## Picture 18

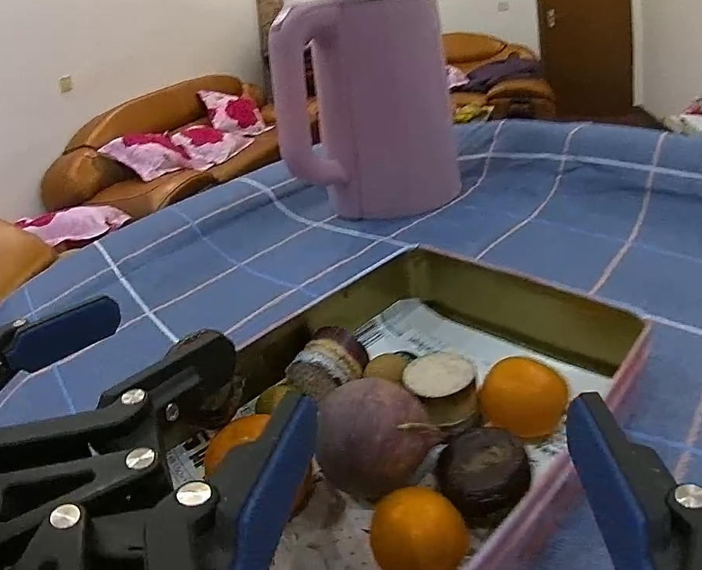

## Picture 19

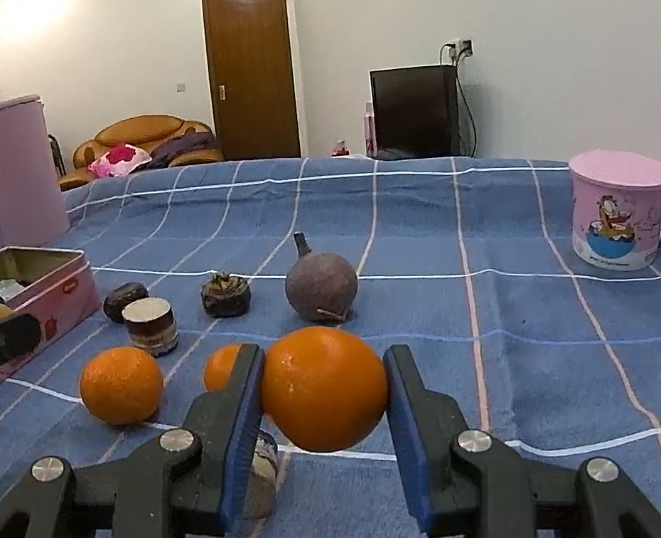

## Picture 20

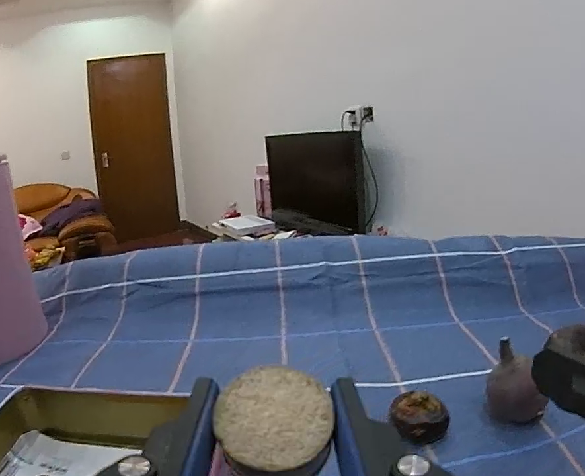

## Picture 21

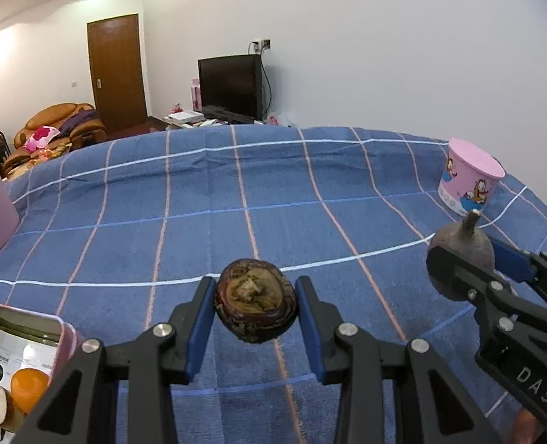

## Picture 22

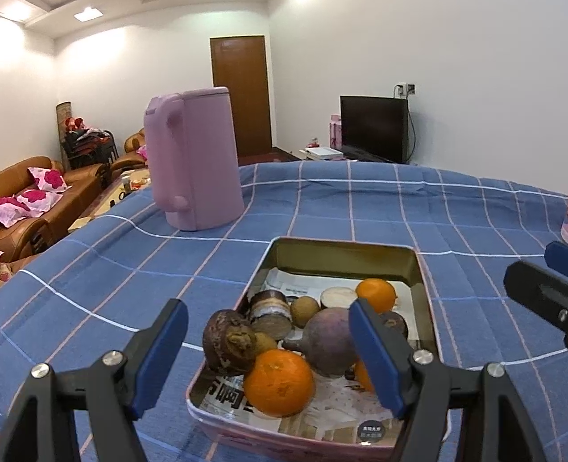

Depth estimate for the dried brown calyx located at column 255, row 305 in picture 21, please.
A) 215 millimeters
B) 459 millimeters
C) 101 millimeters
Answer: C) 101 millimeters
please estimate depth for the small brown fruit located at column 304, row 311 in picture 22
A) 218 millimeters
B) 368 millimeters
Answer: A) 218 millimeters
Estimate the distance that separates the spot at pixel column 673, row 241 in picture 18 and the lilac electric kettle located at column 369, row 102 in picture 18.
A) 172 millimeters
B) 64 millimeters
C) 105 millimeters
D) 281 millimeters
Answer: D) 281 millimeters
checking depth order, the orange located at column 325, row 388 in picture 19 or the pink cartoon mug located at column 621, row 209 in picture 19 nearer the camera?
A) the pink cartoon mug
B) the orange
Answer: B) the orange
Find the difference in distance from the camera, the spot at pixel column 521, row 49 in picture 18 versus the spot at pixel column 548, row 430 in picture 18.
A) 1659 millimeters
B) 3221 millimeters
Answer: B) 3221 millimeters
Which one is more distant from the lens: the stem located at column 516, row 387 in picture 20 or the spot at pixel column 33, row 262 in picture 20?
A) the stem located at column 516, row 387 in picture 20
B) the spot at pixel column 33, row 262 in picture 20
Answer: B) the spot at pixel column 33, row 262 in picture 20
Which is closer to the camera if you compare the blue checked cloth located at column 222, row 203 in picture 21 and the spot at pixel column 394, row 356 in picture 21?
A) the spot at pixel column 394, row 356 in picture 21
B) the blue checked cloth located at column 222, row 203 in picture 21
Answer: A) the spot at pixel column 394, row 356 in picture 21
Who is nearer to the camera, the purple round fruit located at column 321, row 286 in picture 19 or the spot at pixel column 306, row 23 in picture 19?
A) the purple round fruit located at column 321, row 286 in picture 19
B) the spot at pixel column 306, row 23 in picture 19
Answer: A) the purple round fruit located at column 321, row 286 in picture 19
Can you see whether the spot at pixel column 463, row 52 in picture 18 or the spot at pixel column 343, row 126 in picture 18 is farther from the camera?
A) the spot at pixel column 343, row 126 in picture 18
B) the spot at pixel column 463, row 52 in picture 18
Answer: B) the spot at pixel column 463, row 52 in picture 18
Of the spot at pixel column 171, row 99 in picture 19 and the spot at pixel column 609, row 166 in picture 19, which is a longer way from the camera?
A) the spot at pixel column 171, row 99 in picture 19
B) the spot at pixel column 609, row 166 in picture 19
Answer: A) the spot at pixel column 171, row 99 in picture 19
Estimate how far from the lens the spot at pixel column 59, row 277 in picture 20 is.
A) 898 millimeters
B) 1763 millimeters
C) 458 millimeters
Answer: C) 458 millimeters
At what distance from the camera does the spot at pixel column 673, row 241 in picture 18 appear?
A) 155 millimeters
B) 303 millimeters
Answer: B) 303 millimeters
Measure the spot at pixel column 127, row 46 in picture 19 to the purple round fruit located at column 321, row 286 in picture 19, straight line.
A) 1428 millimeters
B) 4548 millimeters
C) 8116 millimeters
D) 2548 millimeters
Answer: B) 4548 millimeters
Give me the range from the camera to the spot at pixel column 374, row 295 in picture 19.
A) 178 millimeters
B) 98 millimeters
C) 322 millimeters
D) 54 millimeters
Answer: C) 322 millimeters
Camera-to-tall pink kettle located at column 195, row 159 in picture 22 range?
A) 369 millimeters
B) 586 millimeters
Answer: A) 369 millimeters
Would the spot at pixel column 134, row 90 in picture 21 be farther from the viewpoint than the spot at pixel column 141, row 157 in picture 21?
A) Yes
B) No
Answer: A) Yes
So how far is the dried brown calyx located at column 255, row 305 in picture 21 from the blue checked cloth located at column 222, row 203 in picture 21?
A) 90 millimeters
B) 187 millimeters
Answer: B) 187 millimeters
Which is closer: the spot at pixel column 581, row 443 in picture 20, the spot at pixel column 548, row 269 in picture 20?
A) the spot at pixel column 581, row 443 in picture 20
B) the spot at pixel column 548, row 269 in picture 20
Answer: A) the spot at pixel column 581, row 443 in picture 20
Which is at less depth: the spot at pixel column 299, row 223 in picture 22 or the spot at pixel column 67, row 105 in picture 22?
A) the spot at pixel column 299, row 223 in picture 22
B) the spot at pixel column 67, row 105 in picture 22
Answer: A) the spot at pixel column 299, row 223 in picture 22
